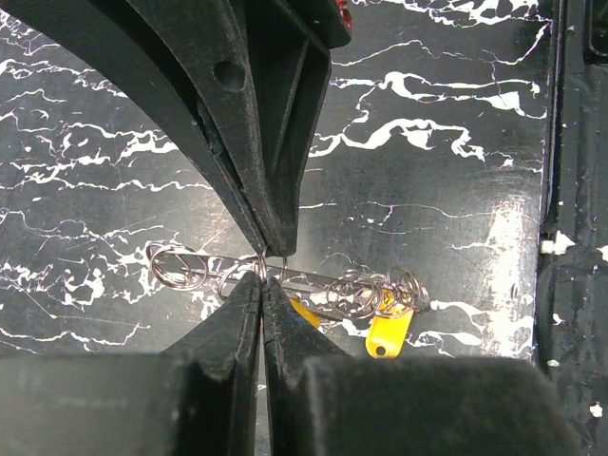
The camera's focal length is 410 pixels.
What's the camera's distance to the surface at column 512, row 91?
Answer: It's 11.7 in away.
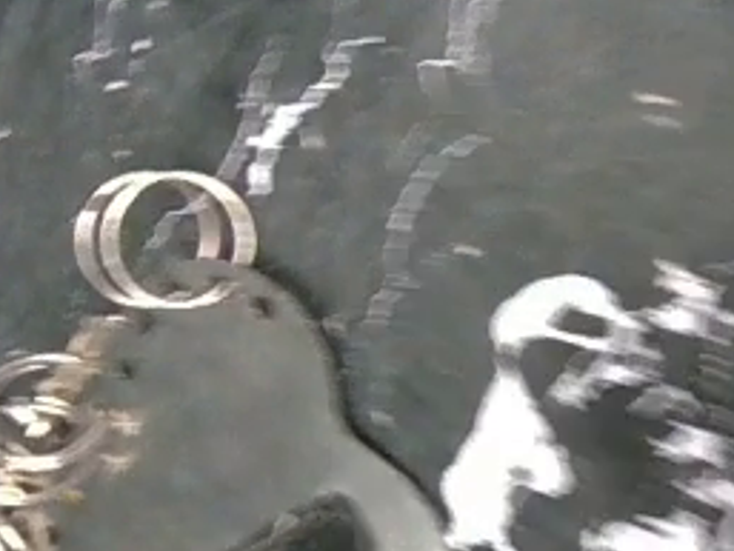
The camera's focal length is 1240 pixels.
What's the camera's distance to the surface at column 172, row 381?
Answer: It's 9.3 in away.
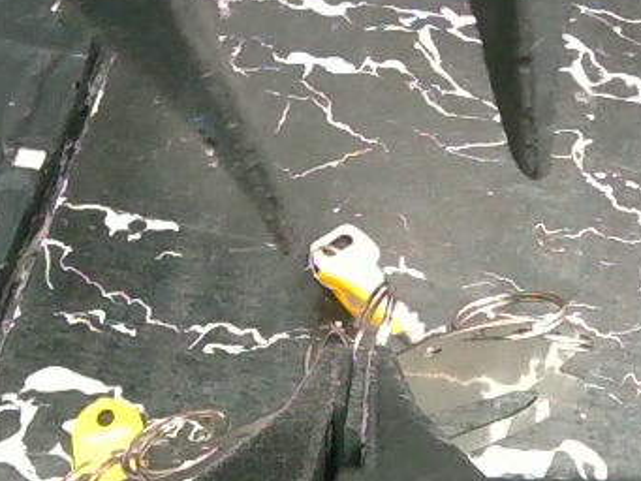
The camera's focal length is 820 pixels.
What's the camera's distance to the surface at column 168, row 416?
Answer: It's 10.9 in away.
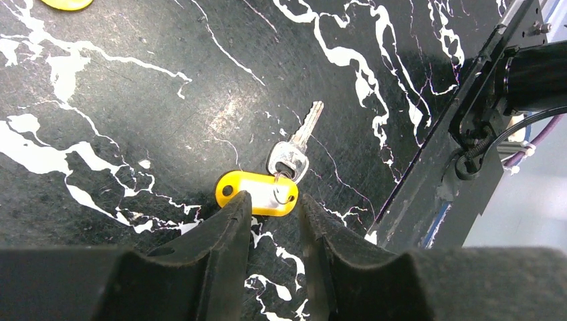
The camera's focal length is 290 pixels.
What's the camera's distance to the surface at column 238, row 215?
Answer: It's 4.3 in away.
